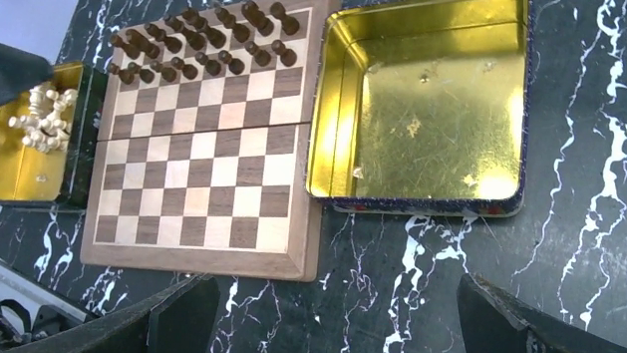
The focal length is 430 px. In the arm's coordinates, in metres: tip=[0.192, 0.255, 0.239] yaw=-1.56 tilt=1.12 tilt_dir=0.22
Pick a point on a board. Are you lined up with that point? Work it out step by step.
Board: at (193, 179)
Going straight down, the gripper lands at: (454, 306)
Gap right in the image ≈ -0.251 m
Gap up in the image ≈ 0.133 m
Image right, in the arm's axes = (cos(yaw), sin(yaw)) = (cos(-1.56), sin(-1.56)) = (0.011, -1.000)
Image up, in the arm's axes = (-sin(yaw), cos(yaw)) = (1.000, 0.011)
Move = gap right * image right + gap up * image up = -0.251 * (0.011, -1.000) + 0.133 * (1.000, 0.011) = (0.130, 0.252) m
New position = tip + move = (0.192, 0.255) + (0.130, 0.252) = (0.322, 0.507) m
Distance to move = sqrt(0.130^2 + 0.252^2) = 0.284 m
Lined up (within 0.02 m)? 0.284 >= 0.02, so no
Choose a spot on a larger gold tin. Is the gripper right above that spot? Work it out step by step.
Larger gold tin: at (423, 100)
Going straight down, the gripper lands at: (454, 306)
Gap right in the image ≈ -0.016 m
Gap up in the image ≈ 0.181 m
Image right, in the arm's axes = (cos(yaw), sin(yaw)) = (cos(-1.56), sin(-1.56)) = (0.011, -1.000)
Image up, in the arm's axes = (-sin(yaw), cos(yaw)) = (1.000, 0.011)
Move = gap right * image right + gap up * image up = -0.016 * (0.011, -1.000) + 0.181 * (1.000, 0.011) = (0.181, 0.018) m
New position = tip + move = (0.192, 0.255) + (0.181, 0.018) = (0.373, 0.273) m
Distance to move = sqrt(0.181^2 + 0.018^2) = 0.182 m
Lined up (within 0.02 m)? 0.182 >= 0.02, so no
